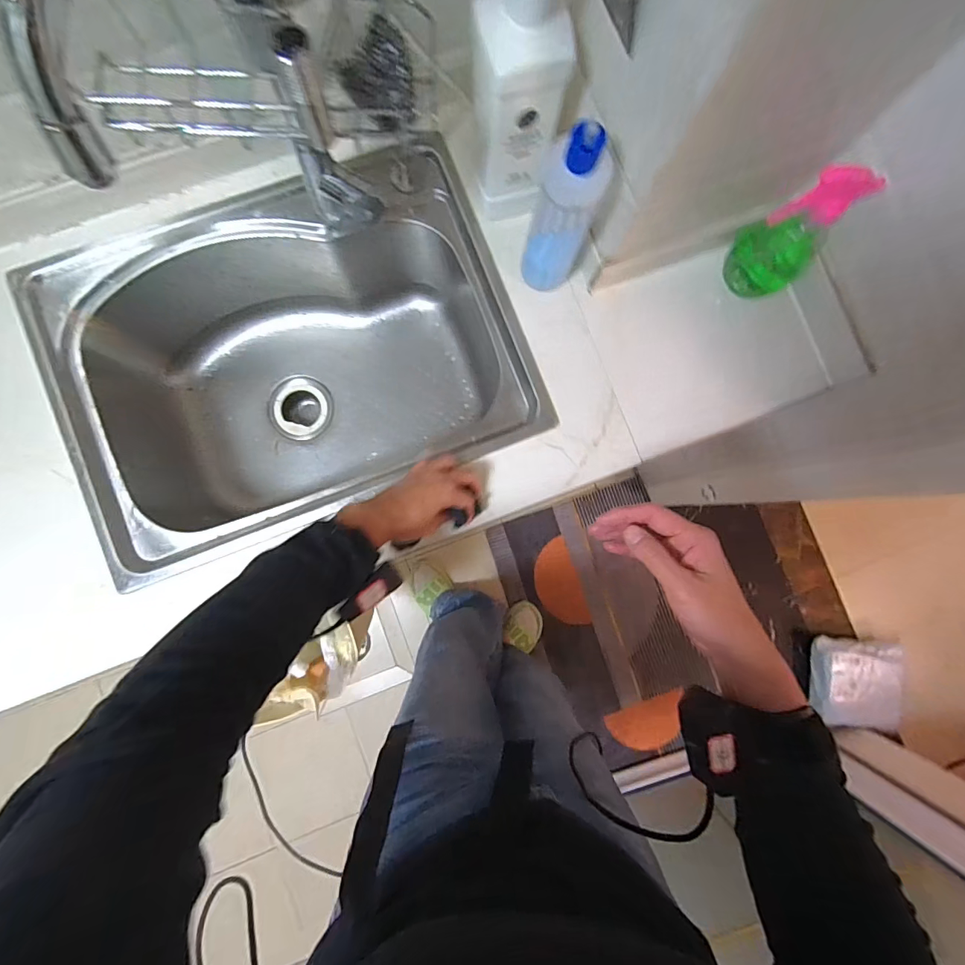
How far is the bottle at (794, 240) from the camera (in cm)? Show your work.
Endpoints: (725, 285), (881, 174)
Real size ≈ 22.2 cm
Size in pixels = √((881 − 725)² + (285 − 174)²) = 191 px
Focal length ≈ 440 px
Depth = focal length × real size ÷ size in pixels = 440 × 22.2 ÷ 191 = 51.1 cm
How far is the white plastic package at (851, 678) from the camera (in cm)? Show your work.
Endpoints: (857, 639), (857, 728)
Real size ≈ 24.3 cm
Size in pixels = 728 − 639 = 89 px
Depth = focal length × real size ÷ size in pixels = 440 × 24.3 ÷ 89 = 120.1 cm
